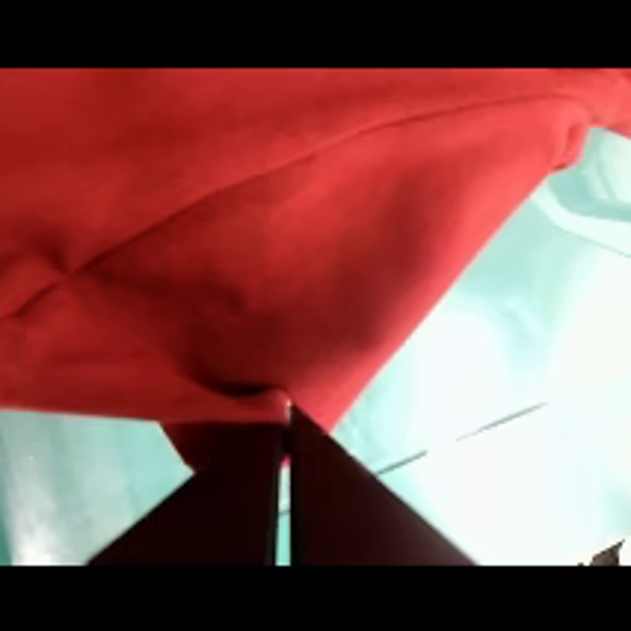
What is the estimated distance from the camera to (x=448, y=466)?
0.37 m

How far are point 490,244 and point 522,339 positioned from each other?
0.06m

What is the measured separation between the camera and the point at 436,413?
346 mm

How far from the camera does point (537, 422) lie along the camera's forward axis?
388 millimetres

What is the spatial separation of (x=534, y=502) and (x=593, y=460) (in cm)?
4.6

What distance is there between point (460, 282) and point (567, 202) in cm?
6.0

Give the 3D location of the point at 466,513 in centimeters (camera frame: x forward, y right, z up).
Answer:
(39.5, 8.3, -11.0)

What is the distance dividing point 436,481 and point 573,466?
0.10 meters

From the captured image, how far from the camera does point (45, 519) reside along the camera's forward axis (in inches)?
10.42

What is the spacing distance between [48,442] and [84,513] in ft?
0.12

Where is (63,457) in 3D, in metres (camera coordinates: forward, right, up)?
(0.256, -0.092, -0.052)

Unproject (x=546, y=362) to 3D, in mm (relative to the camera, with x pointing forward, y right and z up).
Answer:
(370, 118, -24)

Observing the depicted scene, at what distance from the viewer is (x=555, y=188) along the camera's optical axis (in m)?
0.31

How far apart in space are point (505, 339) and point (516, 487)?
0.11 metres

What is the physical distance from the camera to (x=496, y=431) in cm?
37.4

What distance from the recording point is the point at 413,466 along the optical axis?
35.5cm

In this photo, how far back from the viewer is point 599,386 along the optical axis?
15.84 inches

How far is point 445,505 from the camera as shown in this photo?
382 millimetres
